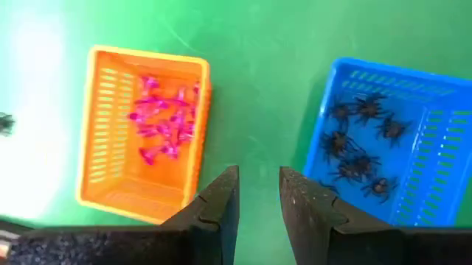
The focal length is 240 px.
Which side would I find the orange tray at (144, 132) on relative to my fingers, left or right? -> left
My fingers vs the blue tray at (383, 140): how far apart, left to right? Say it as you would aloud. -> thirteen centimetres to the right
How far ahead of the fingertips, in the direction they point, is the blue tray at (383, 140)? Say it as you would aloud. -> twelve centimetres
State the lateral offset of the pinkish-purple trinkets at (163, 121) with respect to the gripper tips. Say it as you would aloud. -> nine centimetres to the left
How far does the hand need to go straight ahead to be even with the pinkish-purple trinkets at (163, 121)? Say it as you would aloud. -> sixteen centimetres
